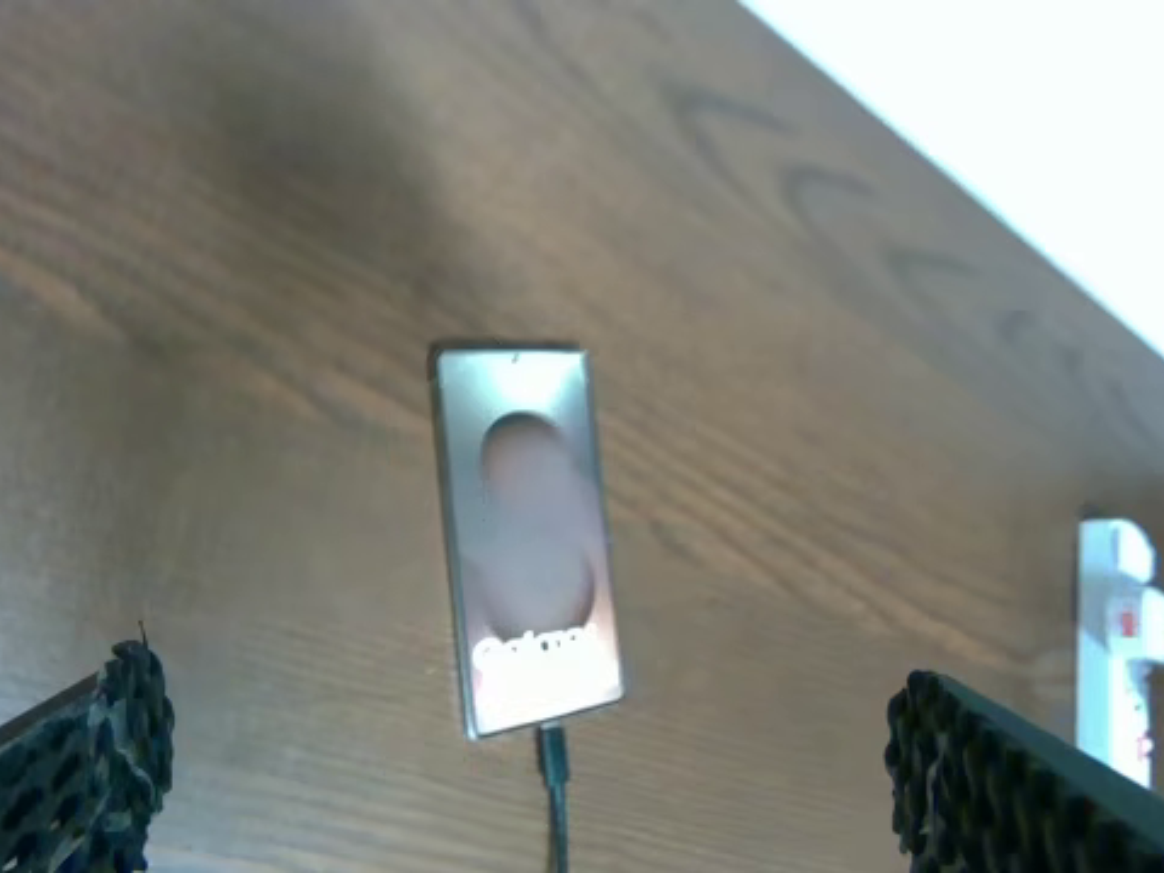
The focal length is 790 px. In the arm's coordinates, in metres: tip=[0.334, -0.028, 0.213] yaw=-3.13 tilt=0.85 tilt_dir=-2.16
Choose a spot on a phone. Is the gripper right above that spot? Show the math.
Phone: pixel (527, 544)
Where the gripper would land: (209, 641)
Gap right in the picture ≈ 0.124 m
Gap up in the picture ≈ 0.041 m
Picture right, in the arm's axes = (cos(yaw), sin(yaw)) = (cos(-3.13), sin(-3.13)) = (-1.000, -0.012)
Picture up, in the arm's axes = (-sin(yaw), cos(yaw)) = (0.012, -1.000)
Move = gap right · picture right + gap up · picture up = 0.124 · (-1.000, -0.012) + 0.041 · (0.012, -1.000) = (-0.124, -0.042) m
Target = tip + move = (0.334, -0.028) + (-0.124, -0.042) = (0.210, -0.070) m
Length of the move = √((-0.124)² + (-0.042)²) = 0.131 m
Lined up (within 0.02 m)? 0.131 ≥ 0.02, so no
